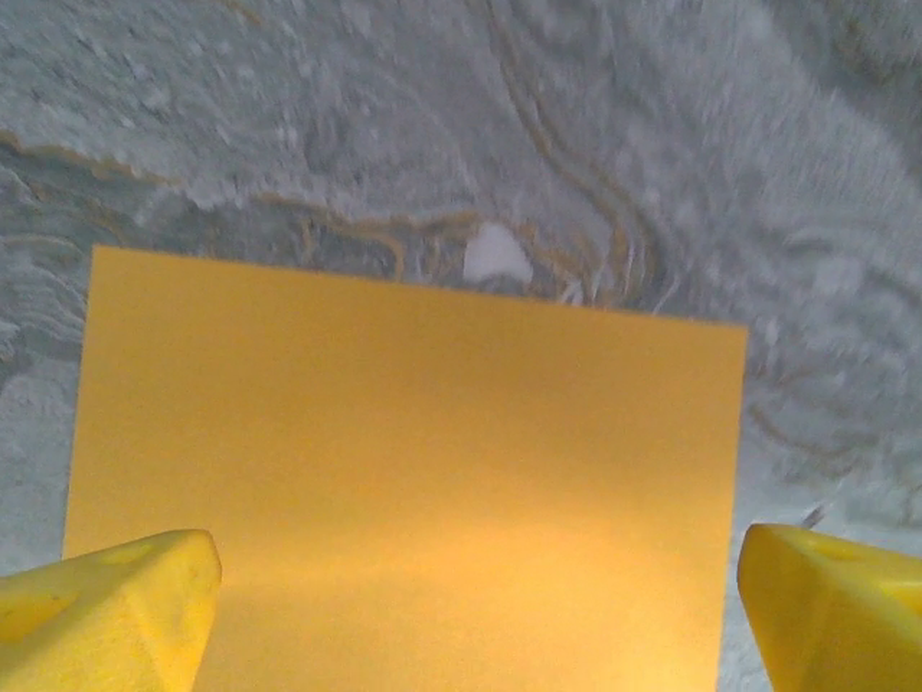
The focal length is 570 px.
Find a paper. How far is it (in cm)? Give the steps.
Pixel: (455, 490)
Opposite edges: (74, 461), (729, 528)
Apparent size = sqrt((729 - 74)^2 + (528 - 461)^2) = 658 px
True size ≈ 19.7 cm
Distance = focal length * true size / apparent size = 570 * 19.7 / 658 = 17.1 cm
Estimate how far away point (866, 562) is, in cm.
7.4
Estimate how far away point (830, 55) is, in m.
0.20
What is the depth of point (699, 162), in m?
0.19
